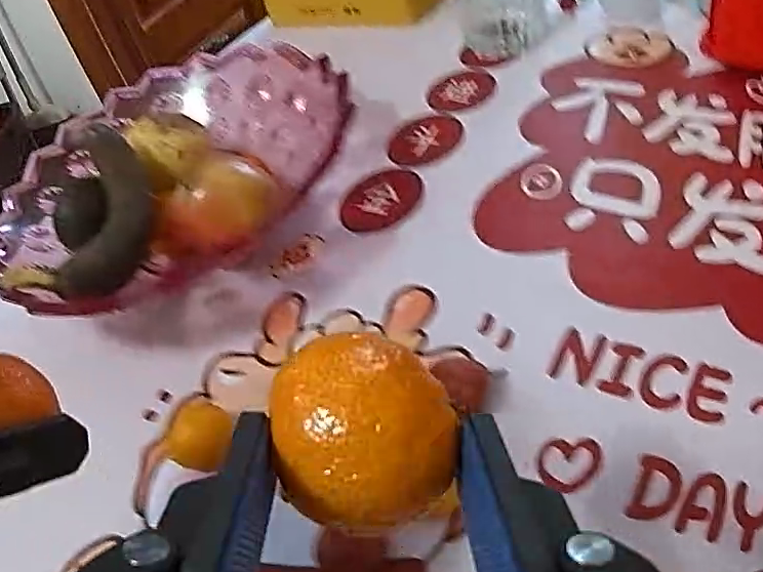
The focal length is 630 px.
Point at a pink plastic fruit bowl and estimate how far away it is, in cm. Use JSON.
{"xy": [274, 104], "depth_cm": 46.6}
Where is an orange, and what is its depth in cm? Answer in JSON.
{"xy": [365, 432], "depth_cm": 11.0}
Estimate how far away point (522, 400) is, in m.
0.294
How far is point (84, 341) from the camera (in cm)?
39.7
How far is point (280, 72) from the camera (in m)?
0.461
